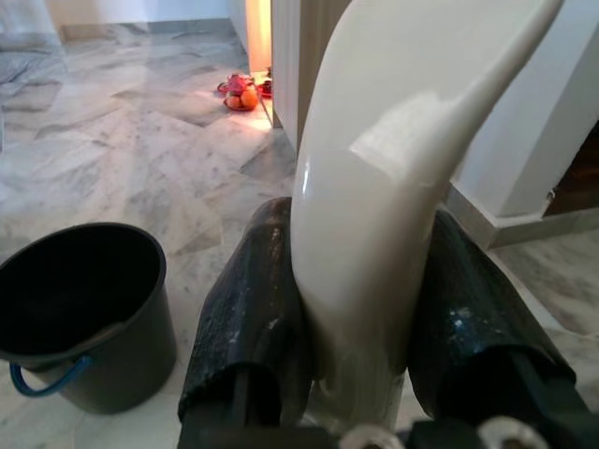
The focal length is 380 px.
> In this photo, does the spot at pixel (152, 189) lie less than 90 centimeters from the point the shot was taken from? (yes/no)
no
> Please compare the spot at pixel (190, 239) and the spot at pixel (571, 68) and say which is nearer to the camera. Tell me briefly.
The spot at pixel (571, 68) sits closer.
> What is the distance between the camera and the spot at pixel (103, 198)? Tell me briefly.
Close to 118.1 centimeters.
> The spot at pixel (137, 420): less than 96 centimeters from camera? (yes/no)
yes
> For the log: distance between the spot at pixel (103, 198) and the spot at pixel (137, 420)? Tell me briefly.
Roughly 69.8 centimeters.
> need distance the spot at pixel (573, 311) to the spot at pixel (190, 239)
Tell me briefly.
Straight line: 99.6 centimeters.
